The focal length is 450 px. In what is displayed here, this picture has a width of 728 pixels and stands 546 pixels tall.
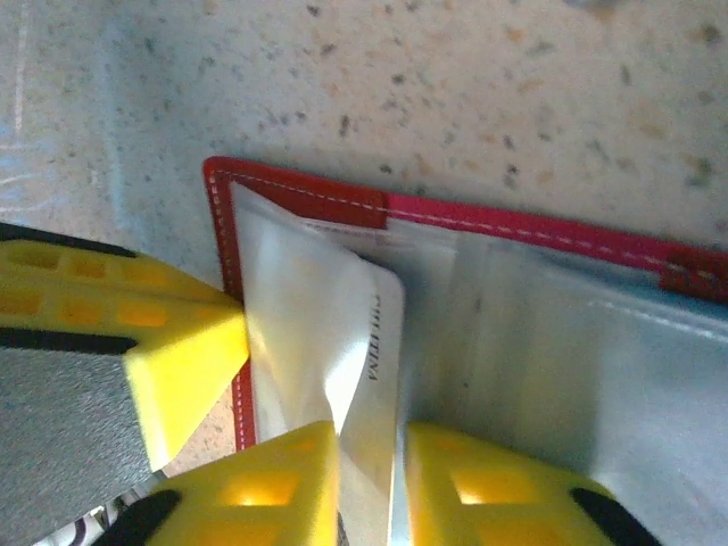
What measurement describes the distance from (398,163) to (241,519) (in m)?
0.062

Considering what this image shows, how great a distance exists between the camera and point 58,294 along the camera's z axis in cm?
9.3

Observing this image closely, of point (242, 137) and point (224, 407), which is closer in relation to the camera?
point (242, 137)

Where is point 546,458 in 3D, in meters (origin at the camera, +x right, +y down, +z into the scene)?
(0.031, 0.031, 0.076)

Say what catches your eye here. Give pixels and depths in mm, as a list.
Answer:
- white card (364, 386): 89 mm

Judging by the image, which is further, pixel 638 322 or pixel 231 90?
pixel 231 90

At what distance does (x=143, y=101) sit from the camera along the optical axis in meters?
0.132

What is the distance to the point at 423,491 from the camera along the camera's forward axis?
0.215ft

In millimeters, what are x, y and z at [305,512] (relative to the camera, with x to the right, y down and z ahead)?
(-8, 31, 58)

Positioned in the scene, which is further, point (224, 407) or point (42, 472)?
point (224, 407)

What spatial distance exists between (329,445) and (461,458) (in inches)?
0.90

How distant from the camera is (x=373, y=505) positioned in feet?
0.323

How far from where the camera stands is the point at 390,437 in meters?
0.088

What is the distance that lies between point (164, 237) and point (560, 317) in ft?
0.417

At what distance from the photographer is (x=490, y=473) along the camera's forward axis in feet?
0.231

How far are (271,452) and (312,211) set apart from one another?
49 millimetres

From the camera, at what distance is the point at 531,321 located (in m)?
0.073

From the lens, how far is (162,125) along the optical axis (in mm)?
129
